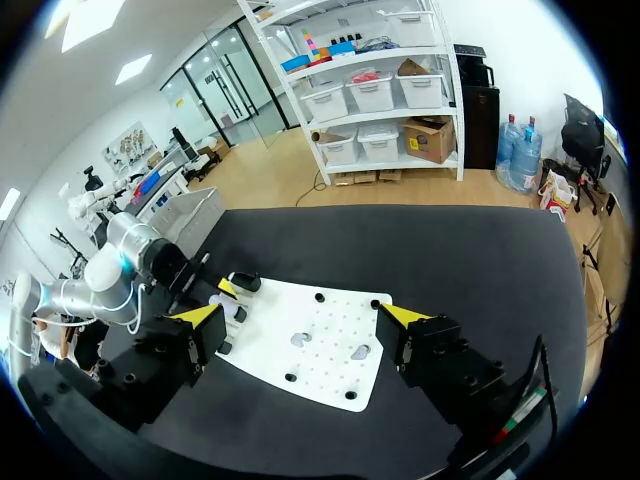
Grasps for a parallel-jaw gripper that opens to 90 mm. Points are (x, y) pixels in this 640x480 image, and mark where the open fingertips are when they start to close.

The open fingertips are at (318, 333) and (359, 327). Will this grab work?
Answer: No

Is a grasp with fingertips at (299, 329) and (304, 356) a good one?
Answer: Yes

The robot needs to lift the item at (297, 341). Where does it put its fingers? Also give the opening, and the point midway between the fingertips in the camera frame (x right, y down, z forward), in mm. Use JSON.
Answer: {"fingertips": [[285, 344], [323, 340]], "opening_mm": 54, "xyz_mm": [-5, 142, 248]}

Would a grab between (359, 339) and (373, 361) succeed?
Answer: Yes

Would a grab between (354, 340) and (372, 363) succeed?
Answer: Yes

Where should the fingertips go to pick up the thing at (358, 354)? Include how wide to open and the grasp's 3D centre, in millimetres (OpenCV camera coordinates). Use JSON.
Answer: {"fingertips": [[348, 336], [377, 368]], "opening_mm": 57, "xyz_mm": [65, 142, 218]}

